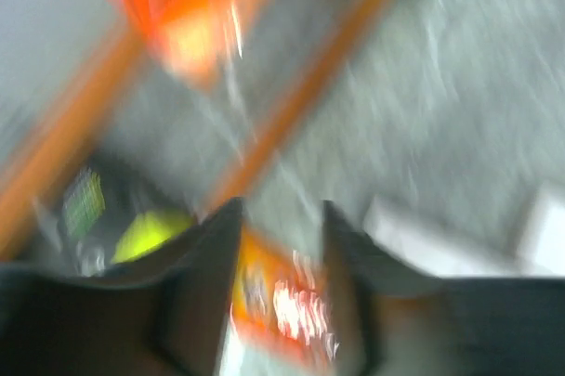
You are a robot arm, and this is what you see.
For the fingertips to be even with the orange packet near (280, 301), the arm must advance 0.5 inches.
